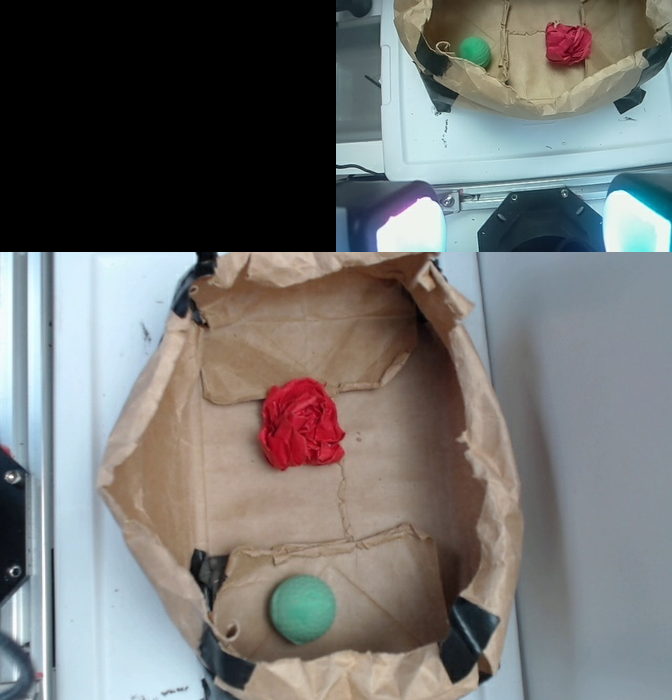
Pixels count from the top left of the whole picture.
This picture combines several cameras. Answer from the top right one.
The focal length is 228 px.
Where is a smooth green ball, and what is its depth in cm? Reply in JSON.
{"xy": [475, 50], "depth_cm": 28.2}
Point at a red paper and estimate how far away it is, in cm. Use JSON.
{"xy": [567, 43], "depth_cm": 26.5}
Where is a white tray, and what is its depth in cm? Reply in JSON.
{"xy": [533, 146], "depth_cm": 28.7}
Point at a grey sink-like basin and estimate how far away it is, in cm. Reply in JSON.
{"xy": [341, 84], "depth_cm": 31.3}
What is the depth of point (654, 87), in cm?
29.4
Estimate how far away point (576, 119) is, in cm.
29.0
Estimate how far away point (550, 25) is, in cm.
27.1
